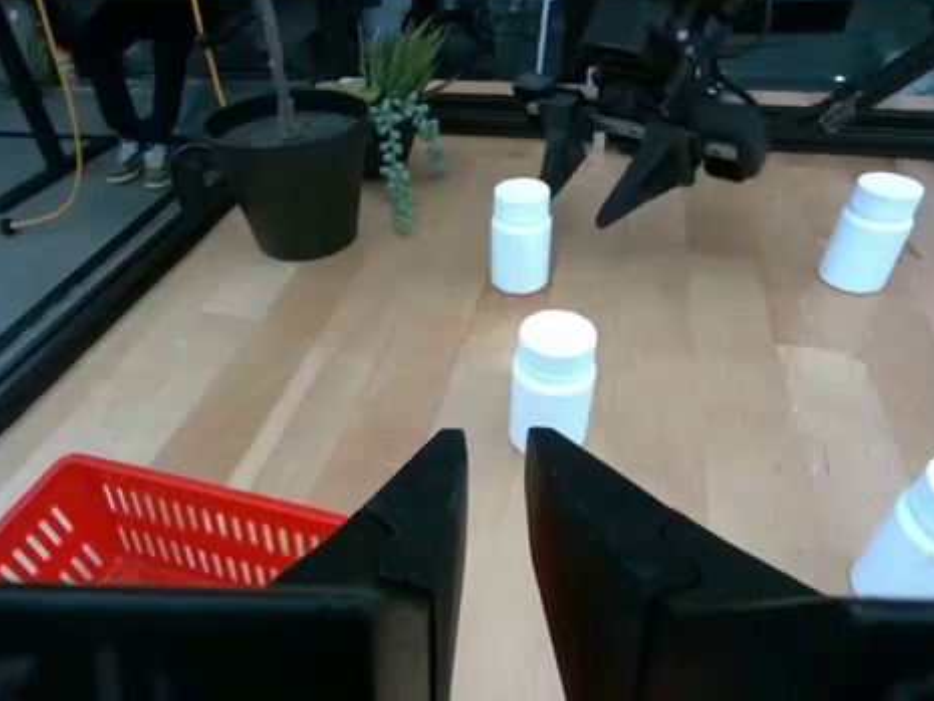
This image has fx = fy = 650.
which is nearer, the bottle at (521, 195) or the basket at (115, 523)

the basket

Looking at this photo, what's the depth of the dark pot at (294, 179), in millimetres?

around 438 millimetres

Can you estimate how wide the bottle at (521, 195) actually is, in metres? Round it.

around 0.04 metres

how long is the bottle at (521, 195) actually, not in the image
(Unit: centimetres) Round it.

around 8 centimetres

